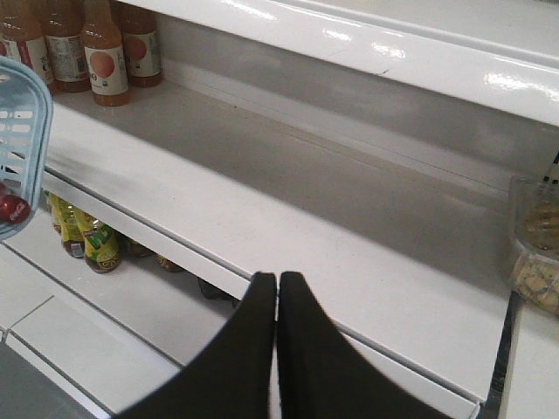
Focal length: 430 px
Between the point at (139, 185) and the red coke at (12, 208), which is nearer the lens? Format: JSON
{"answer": "red coke at (12, 208)"}
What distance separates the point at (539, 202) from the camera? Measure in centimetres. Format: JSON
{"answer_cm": 50.3}
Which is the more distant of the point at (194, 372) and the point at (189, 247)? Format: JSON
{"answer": "point at (189, 247)"}
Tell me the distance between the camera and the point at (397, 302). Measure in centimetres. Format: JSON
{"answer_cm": 47.5}
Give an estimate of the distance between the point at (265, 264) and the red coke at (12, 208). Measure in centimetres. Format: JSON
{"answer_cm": 28.6}
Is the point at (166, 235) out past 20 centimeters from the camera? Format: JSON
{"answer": true}
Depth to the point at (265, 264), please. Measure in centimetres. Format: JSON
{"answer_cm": 50.7}
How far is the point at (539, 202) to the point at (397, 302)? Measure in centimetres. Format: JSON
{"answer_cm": 20.1}
